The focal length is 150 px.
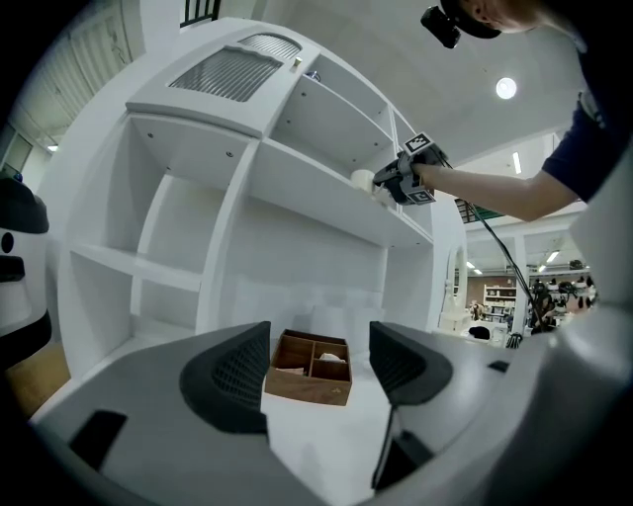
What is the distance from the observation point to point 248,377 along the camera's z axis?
0.061m

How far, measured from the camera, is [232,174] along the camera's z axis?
0.296 metres

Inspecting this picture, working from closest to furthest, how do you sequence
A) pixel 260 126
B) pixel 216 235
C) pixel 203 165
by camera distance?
pixel 216 235 → pixel 260 126 → pixel 203 165

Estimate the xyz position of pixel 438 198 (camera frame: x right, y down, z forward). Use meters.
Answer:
(1.189, -0.532, 1.195)

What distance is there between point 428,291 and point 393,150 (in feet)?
1.837

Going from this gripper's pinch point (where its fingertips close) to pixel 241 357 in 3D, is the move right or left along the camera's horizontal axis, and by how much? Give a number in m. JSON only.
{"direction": "left", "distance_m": 0.044}

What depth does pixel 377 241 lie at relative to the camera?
677 millimetres

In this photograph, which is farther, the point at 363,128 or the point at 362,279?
the point at 362,279

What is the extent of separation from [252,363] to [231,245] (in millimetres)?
447

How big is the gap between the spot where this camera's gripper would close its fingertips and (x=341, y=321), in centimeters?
49.4

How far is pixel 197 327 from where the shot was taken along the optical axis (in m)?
0.153

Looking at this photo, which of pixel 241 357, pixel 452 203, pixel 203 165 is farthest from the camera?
pixel 452 203

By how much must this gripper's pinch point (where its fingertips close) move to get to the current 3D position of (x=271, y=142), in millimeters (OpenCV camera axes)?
(-91, -248, 115)

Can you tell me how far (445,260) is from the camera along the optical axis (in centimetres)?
115.4

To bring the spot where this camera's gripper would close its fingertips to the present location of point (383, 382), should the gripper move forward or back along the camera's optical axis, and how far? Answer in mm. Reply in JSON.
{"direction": "back", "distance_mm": 44}

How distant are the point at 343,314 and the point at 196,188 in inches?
26.81

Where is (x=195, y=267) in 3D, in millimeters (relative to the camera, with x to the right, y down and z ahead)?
(-364, 46, 369)

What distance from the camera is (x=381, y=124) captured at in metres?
0.524

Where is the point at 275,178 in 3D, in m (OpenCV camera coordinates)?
(-0.101, -0.174, 0.324)

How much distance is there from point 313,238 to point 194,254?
40.4 cm

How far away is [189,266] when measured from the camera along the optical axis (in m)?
0.361

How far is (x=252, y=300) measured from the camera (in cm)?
45.6

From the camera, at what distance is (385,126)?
49.8 centimetres

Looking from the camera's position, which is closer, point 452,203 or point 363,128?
point 363,128

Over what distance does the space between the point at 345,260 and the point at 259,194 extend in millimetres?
422

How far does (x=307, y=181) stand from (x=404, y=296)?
0.621 m

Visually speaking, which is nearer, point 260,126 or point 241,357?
point 241,357
